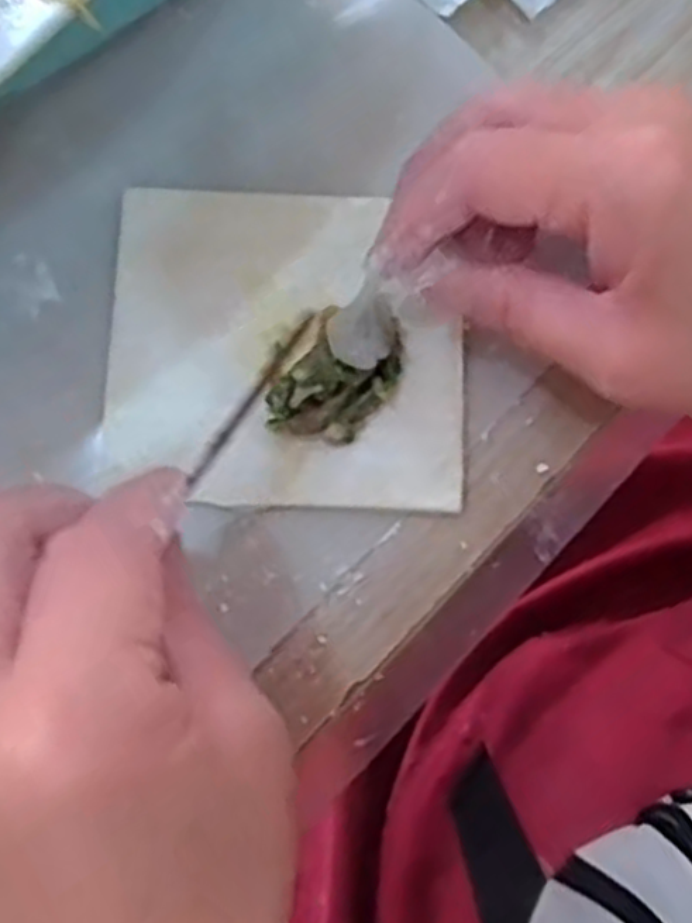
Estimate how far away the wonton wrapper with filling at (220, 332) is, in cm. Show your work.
Edges: (108, 351), (464, 351)
True size ≈ 10.0 cm
Size in pixels = 464 − 108 = 356 px
Focal length ≈ 990 px
Depth = focal length × true size / size in pixels = 990 × 10.0 / 356 = 27.8 cm
